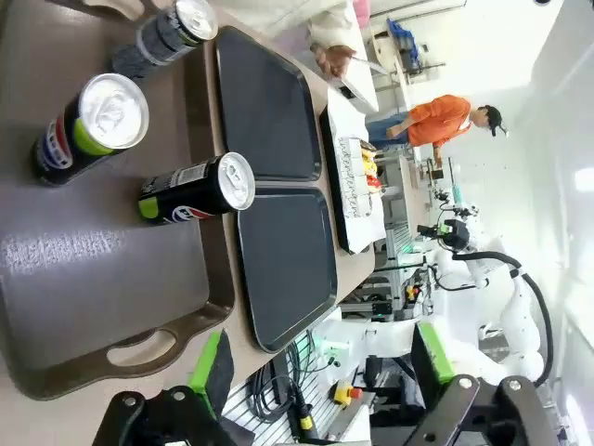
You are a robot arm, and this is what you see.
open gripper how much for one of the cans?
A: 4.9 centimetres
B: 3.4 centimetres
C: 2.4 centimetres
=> A
